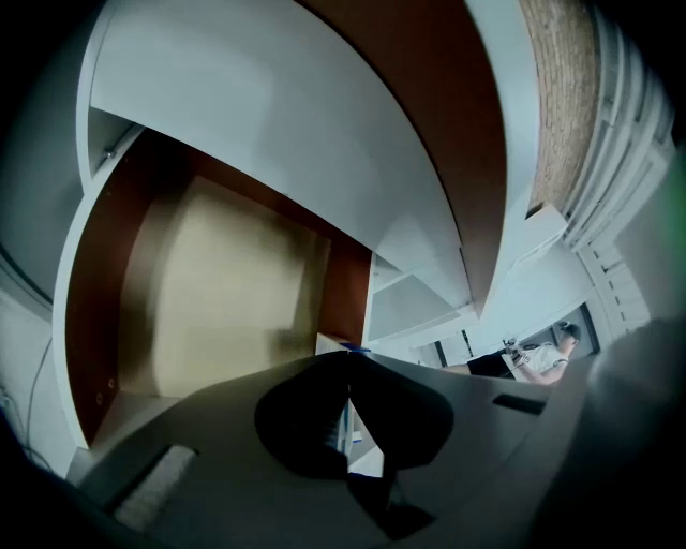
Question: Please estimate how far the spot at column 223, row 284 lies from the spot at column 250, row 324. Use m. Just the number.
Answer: 0.061

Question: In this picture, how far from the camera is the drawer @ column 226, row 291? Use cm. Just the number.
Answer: 17.2

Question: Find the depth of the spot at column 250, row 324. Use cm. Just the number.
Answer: 18.7

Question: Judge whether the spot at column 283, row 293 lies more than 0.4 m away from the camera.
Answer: no

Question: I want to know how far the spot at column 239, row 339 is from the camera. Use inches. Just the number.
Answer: 6.8

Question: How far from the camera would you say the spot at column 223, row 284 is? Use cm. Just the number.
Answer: 17.0

